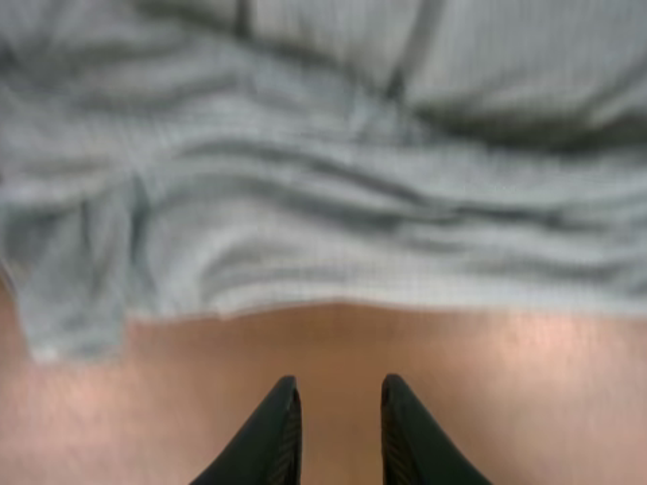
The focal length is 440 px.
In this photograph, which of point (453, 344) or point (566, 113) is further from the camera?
point (453, 344)

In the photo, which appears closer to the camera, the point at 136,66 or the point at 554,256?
the point at 136,66

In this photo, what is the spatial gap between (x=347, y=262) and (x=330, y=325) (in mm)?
45

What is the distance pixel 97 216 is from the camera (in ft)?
0.636

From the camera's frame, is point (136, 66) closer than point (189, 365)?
Yes

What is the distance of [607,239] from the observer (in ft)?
0.754

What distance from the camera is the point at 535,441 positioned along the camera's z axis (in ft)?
0.975

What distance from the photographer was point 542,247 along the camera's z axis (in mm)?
228

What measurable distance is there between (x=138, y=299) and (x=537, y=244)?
20.3 cm

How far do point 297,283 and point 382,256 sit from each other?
4.4 cm

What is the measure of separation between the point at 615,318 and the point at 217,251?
235 mm

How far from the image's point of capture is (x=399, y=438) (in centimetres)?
7.0

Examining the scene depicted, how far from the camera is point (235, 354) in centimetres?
24.6

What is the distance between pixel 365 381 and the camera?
0.262m

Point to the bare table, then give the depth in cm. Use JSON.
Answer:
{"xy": [560, 392], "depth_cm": 27.9}

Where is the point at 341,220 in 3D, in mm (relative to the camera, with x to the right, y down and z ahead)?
(9, -11, 211)

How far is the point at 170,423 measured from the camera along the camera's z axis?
26.4 cm

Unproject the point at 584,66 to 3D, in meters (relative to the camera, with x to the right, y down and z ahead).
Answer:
(0.118, -0.079, 0.190)
